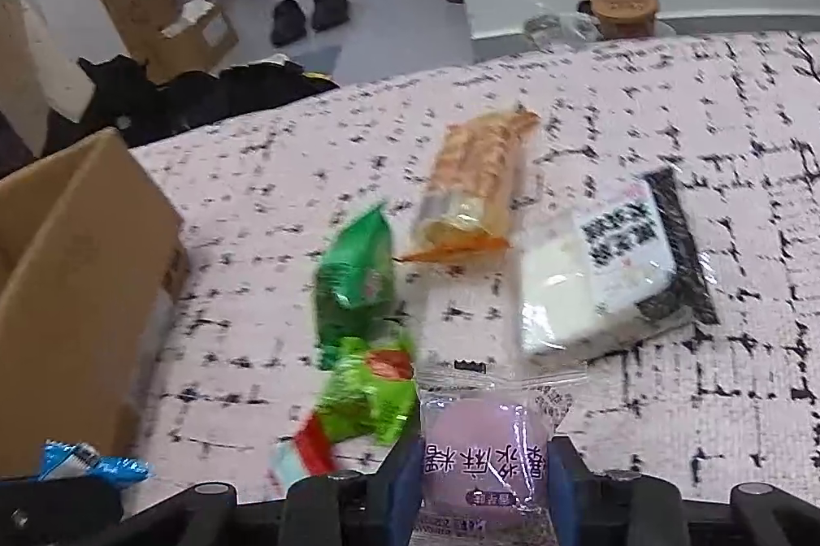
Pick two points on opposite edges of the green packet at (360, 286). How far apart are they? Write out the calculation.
Actual span ≈ 3.1 cm
Edge pixels: (314, 289), (394, 285)
Apparent span = √((394 - 314)² + (289 - 285)²) = 80 px
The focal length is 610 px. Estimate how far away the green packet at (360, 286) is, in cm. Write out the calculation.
Depth = focal length · actual span / apparent span = 610 · 3.1 / 80 = 23.6 cm
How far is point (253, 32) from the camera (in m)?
1.89
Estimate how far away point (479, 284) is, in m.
0.25
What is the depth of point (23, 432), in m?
0.17
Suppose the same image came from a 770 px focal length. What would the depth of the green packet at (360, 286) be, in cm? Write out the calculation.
Depth = focal length · actual span / apparent span = 770 · 3.1 / 80 = 29.8 cm
